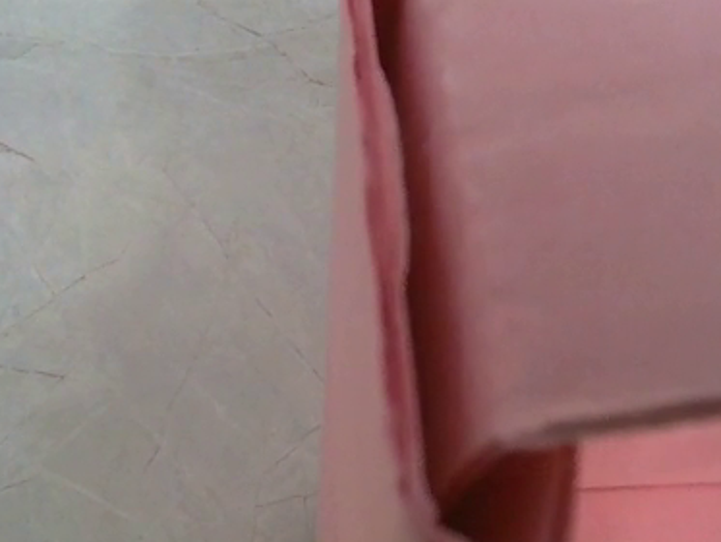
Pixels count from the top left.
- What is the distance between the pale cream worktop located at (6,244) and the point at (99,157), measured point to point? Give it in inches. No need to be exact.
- About 1 in.
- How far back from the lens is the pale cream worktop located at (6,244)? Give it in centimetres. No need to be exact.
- About 14 cm.
